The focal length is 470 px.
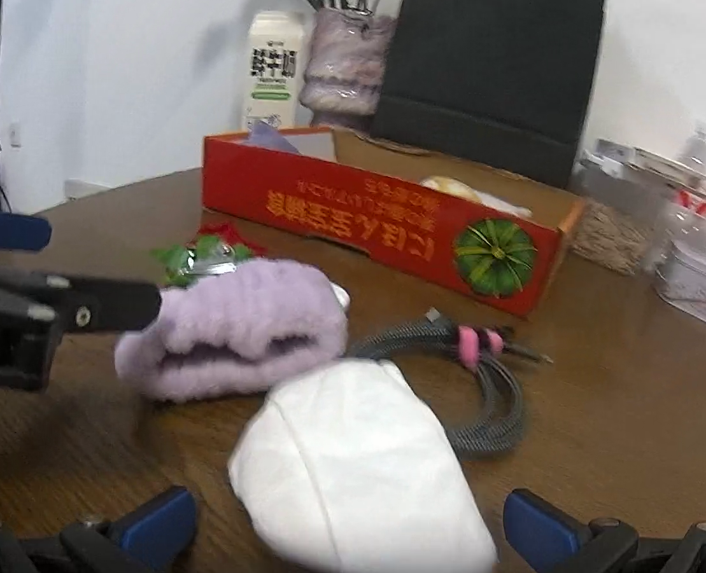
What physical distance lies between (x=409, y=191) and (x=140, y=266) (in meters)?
0.199

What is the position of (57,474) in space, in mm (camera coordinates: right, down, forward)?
(-114, 66, 144)

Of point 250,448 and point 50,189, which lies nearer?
point 250,448

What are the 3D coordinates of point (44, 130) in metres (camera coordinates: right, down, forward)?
(-0.897, -0.515, 1.139)

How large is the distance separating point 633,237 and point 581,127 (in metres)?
0.137

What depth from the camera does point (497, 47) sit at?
19.14 inches

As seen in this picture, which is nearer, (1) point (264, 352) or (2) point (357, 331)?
(1) point (264, 352)

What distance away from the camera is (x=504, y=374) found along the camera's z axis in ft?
0.744

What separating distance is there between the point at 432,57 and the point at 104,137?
33.69 inches

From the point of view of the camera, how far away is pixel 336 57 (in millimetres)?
567

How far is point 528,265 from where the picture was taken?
308 mm

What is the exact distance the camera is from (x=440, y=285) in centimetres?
34.8

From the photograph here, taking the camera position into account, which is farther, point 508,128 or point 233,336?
point 508,128

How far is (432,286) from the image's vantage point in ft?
1.133

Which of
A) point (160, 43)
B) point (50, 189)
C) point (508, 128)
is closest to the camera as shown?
point (508, 128)

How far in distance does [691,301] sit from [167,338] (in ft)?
1.687

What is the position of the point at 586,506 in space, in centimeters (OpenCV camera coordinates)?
(10.3, 9.1, 17.1)

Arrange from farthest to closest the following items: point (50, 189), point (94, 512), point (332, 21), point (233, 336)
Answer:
1. point (50, 189)
2. point (332, 21)
3. point (233, 336)
4. point (94, 512)

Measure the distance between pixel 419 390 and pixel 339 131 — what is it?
45.1cm

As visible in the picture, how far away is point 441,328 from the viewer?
0.249 meters

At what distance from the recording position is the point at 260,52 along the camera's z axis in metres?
0.568

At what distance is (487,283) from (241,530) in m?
0.245

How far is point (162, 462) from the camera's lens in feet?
0.525
